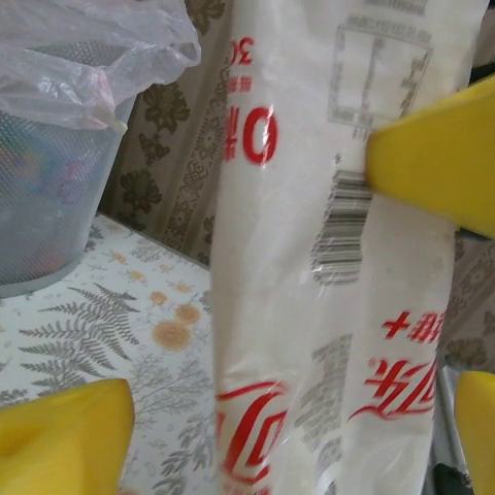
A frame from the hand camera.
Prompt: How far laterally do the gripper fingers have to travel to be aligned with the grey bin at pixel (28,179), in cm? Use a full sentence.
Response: Measured left/right from the fingertips, the grey bin at pixel (28,179) sits 20.8cm to the left.

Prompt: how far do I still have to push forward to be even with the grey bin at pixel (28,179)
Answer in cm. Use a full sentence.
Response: In the gripper's forward direction, the gap from the tips to the grey bin at pixel (28,179) measures 24.2cm.

